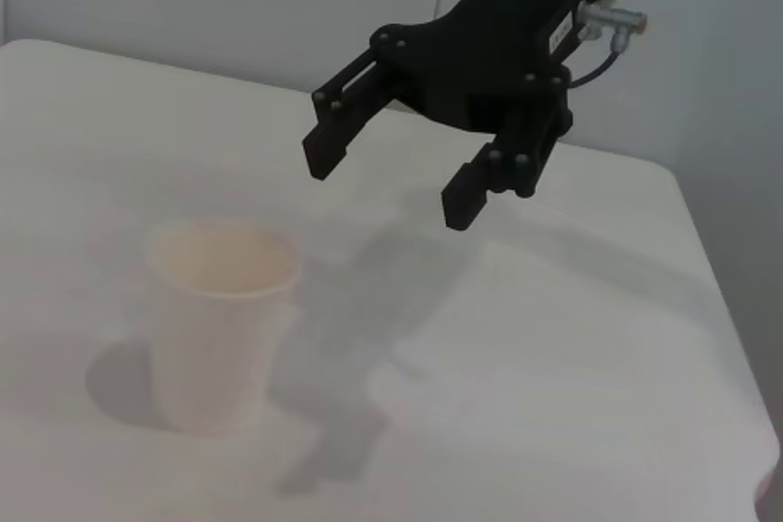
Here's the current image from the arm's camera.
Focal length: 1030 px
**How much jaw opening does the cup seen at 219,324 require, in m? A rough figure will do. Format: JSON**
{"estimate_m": 0.06}

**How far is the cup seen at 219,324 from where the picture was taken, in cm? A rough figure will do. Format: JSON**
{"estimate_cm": 45}

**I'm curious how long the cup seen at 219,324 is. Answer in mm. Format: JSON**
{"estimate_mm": 99}

